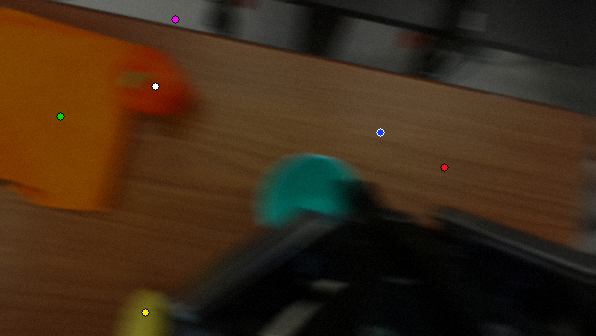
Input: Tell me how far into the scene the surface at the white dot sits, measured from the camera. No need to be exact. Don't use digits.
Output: two hundred sixty-nine millimetres
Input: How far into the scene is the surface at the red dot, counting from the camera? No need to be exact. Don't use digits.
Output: three hundred thirty-one millimetres
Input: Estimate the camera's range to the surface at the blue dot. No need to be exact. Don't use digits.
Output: three hundred thirty millimetres
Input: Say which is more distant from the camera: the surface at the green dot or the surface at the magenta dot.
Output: the surface at the magenta dot
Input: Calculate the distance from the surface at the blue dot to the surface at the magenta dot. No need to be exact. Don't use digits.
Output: one thousand nineteen millimetres
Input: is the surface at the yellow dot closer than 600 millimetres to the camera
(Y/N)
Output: Y
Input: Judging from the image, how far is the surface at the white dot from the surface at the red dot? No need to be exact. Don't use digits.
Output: two hundred sixty-eight millimetres
